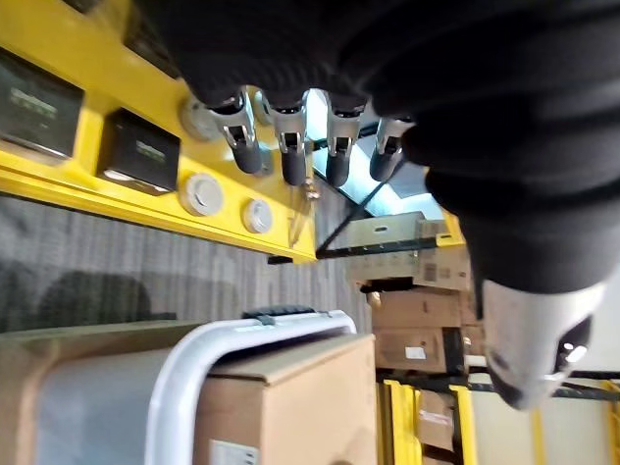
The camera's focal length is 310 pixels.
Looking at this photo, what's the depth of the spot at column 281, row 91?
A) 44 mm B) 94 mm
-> B
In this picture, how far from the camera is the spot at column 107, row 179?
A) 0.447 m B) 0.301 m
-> A
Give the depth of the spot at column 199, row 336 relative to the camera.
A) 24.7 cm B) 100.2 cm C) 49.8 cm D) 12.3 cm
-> A
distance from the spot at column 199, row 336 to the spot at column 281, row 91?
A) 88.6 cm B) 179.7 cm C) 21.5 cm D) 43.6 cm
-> C
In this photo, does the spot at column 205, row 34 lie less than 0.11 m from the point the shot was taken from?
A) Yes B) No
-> A
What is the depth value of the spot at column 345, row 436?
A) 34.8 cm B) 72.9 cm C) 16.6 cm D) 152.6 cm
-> A
